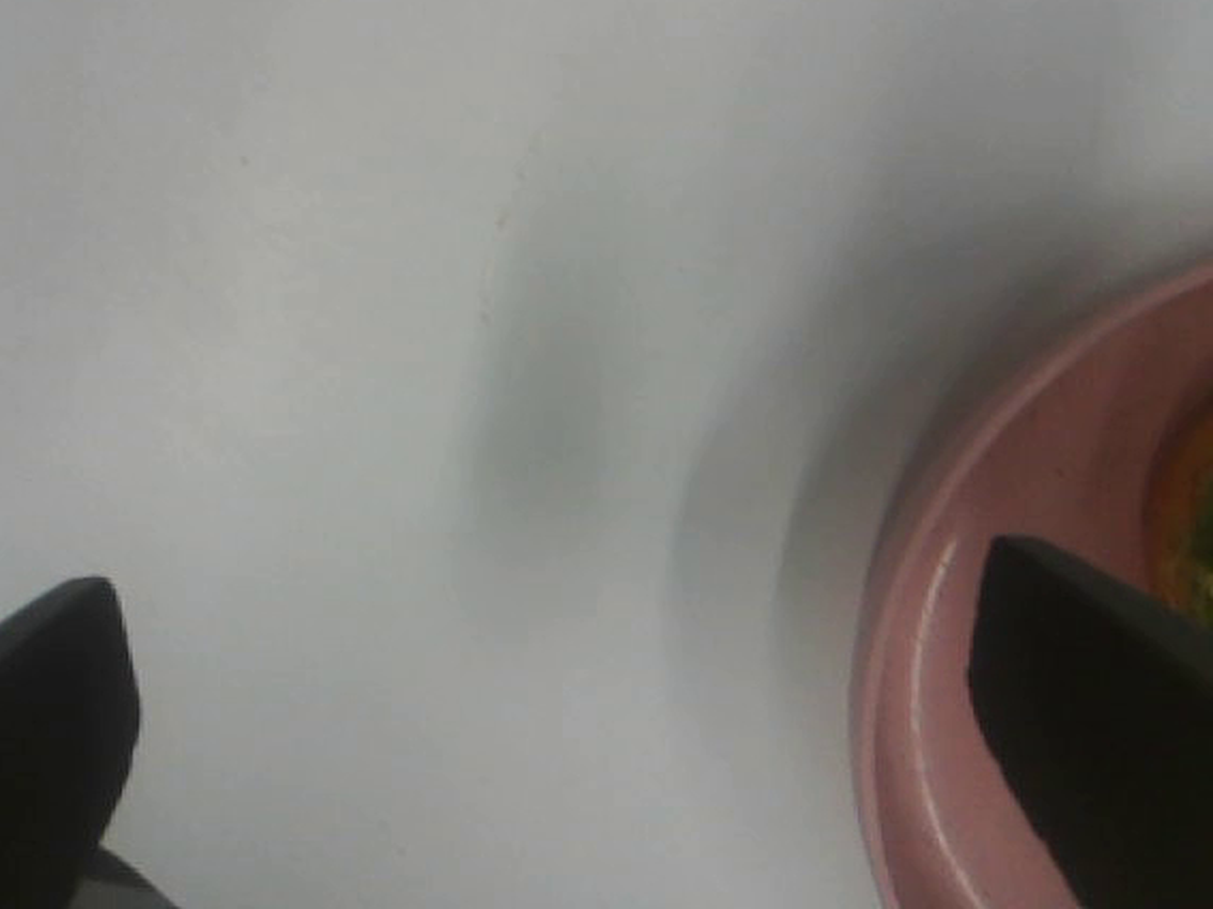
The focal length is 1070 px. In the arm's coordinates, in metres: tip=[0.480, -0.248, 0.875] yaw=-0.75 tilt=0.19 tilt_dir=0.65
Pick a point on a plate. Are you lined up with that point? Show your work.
Plate: at (1045, 420)
Going straight down, the gripper lands at: (500, 398)
Gap right in the image ≈ 0.117 m
Gap up in the image ≈ -0.003 m
Image right, in the arm's axes = (cos(yaw), sin(yaw)) = (cos(-0.75), sin(-0.75)) = (0.732, -0.682)
Image up, in the arm's axes = (-sin(yaw), cos(yaw)) = (0.682, 0.732)
Move = gap right × image right + gap up × image up = 0.117 × (0.732, -0.682) + (-0.003) × (0.682, 0.732) = (0.084, -0.082) m
New position = tip + move = (0.480, -0.248) + (0.084, -0.082) = (0.564, -0.330) m
Length of the move = √(0.084² + (-0.082)²) = 0.117 m
Lined up (within 0.02 m)? 0.117 ≥ 0.02, so no
